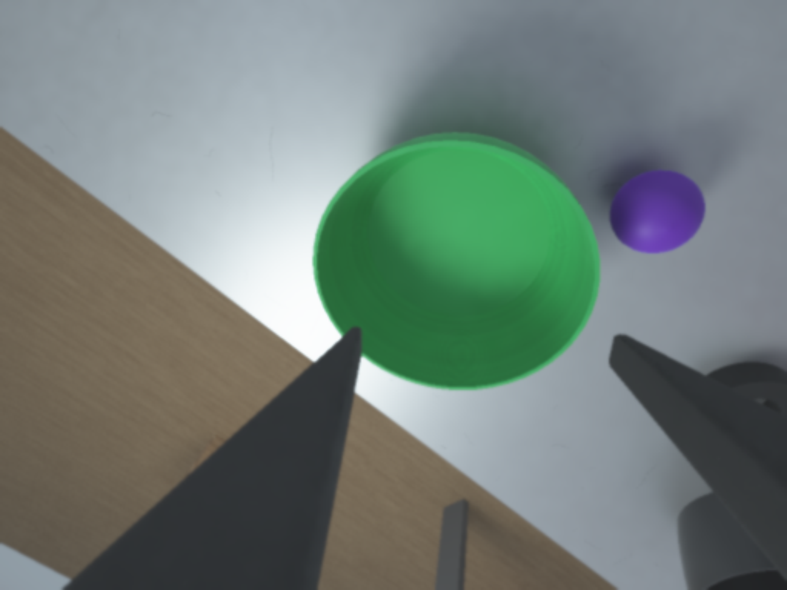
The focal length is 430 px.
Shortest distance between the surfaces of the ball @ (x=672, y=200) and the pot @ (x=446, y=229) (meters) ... 0.017
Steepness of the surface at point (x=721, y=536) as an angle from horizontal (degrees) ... 84
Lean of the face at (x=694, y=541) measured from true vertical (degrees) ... 8
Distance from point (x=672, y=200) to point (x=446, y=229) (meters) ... 0.119
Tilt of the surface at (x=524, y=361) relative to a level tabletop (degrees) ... 87
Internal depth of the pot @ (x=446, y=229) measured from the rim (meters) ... 0.056
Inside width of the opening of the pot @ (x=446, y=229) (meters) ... 0.144
